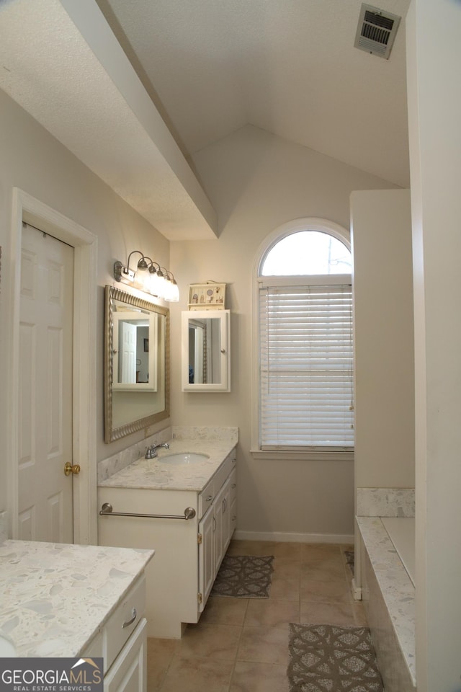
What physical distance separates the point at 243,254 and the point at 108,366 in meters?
1.73

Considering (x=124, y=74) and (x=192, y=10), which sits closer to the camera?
(x=124, y=74)

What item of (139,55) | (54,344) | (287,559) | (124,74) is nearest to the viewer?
(124,74)

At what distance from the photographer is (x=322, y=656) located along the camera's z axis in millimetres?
2287

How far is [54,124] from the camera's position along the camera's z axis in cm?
201

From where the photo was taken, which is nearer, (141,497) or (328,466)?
(141,497)

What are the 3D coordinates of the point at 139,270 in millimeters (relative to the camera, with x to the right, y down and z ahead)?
(-611, -505, 3119)

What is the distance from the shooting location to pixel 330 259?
384cm

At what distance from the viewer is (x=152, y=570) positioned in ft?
8.18

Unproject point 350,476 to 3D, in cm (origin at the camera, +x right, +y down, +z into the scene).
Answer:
(97, 105, 375)

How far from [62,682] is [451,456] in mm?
1124

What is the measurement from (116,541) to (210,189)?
9.23ft

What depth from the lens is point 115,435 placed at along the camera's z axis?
271 centimetres

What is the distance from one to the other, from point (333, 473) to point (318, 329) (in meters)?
1.17

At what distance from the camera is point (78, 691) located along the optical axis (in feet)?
3.70

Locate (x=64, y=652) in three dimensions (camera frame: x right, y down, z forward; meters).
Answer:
(-0.38, 0.71, 1.08)

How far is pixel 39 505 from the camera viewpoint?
2.11 metres

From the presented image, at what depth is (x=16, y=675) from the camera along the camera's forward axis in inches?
42.5

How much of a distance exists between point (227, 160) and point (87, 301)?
214 centimetres

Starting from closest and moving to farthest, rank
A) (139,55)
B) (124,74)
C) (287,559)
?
1. (124,74)
2. (139,55)
3. (287,559)

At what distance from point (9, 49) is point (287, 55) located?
5.69 ft

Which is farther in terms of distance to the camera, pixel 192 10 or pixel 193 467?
pixel 193 467

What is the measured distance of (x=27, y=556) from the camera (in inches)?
62.1
